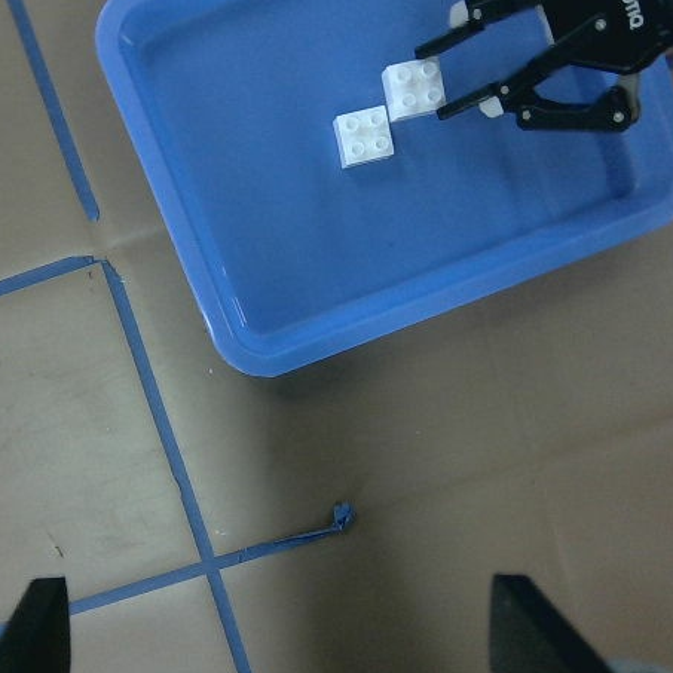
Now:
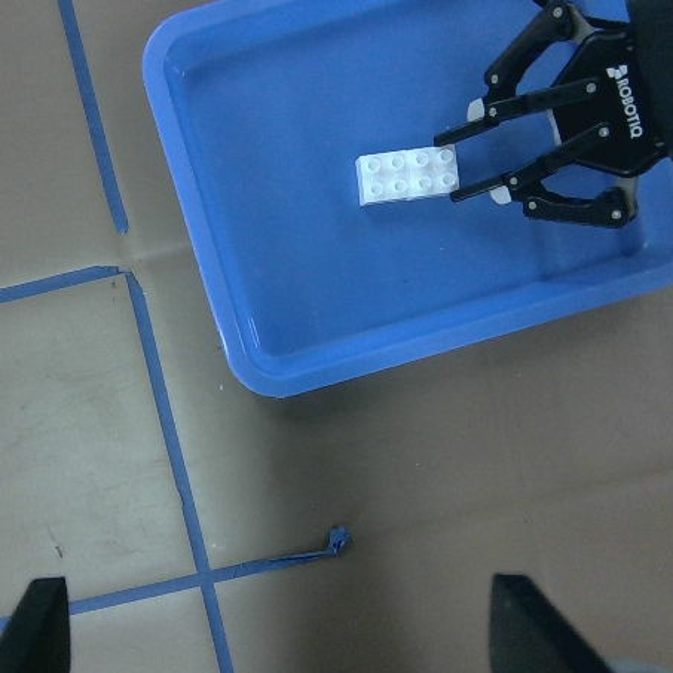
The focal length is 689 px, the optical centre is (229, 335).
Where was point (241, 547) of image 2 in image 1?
[244, 531]
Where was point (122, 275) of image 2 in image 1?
[98, 264]
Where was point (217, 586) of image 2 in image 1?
[223, 572]
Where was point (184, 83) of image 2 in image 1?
[144, 57]
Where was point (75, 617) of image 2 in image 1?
[80, 615]
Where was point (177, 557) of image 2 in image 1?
[180, 547]
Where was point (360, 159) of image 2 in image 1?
[337, 120]
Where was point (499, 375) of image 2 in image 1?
[495, 334]
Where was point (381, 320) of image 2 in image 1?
[369, 287]
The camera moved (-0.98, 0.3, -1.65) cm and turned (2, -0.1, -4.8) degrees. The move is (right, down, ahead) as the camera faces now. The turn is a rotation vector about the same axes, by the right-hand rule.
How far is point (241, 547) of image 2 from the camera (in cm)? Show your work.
Match in image 1: (244, 531)
Lens distortion: small
With the camera's turn undone = (244, 531) rotated by (-2, 0.1, 4.8) degrees = (228, 558)
Parallax in x = 228 - 241 = -13 px
Pixels from centre = 228 - 229 = -1 px
Depth = (focal length · move right - pixels from centre · move ahead) / parallax = (689 · (-0.98) - (-1) · (-1.65)) / (-13) = (-675.22 - 1.65) / (-13) = -676.87 / (-13) = 52.1 cm
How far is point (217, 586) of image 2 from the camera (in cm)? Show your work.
Match in image 1: (223, 572)
Lens distortion: small
With the camera's turn undone = (223, 572) rotated by (-2, 0.1, 4.8) degrees = (203, 598)
Parallax in x = 203 - 217 = -14 px
Pixels from centre = 203 - 229 = -26 px
Depth = (focal length · move right - pixels from centre · move ahead) / parallax = (689 · (-0.98) - (-26) · (-1.65)) / (-14) = (-675.22 - 42.9) / (-14) = -718.12 / (-14) = 51.3 cm
